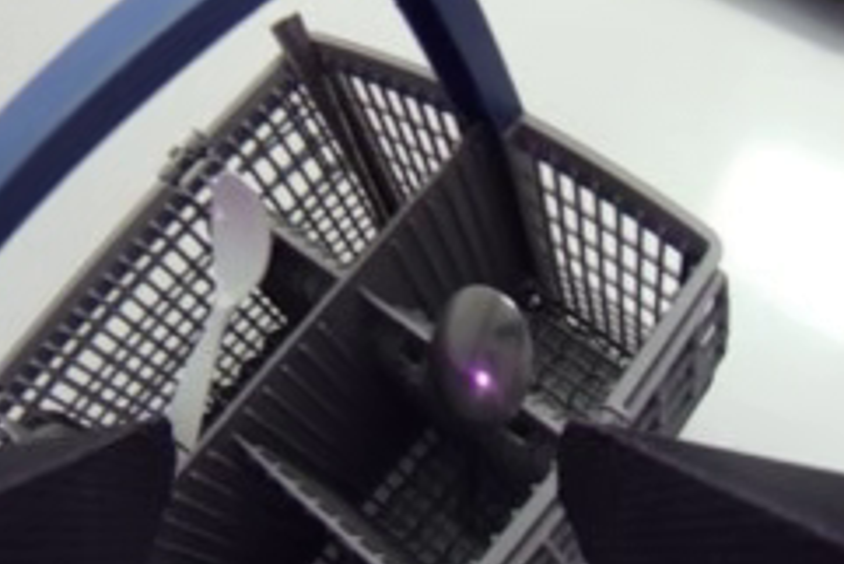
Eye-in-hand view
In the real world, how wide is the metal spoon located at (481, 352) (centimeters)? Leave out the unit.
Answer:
2.2
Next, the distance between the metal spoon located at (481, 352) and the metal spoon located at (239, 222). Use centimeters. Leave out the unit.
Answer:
8.5
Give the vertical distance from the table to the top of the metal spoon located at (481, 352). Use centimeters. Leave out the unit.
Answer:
13.1
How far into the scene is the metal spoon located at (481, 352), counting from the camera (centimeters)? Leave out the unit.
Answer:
17.2
